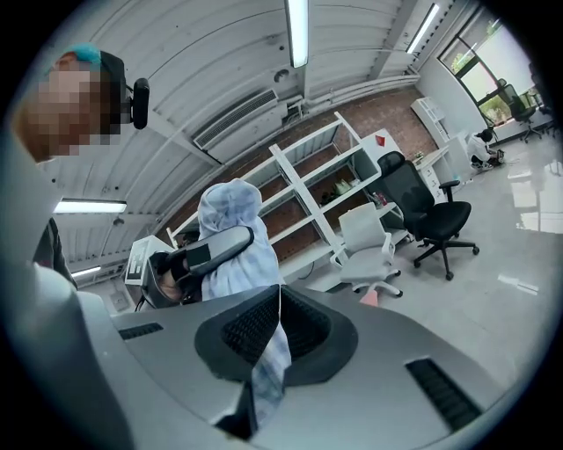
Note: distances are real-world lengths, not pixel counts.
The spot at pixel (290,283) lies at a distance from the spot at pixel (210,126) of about 2.6m.
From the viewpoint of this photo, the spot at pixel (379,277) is 0.9m away.
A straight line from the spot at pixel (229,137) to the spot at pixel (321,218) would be 1.7m long.
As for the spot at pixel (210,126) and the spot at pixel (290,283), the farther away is the spot at pixel (290,283).
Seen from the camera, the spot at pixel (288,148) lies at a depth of 1.5m.
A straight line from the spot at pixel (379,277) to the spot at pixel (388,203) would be 1.1m long.
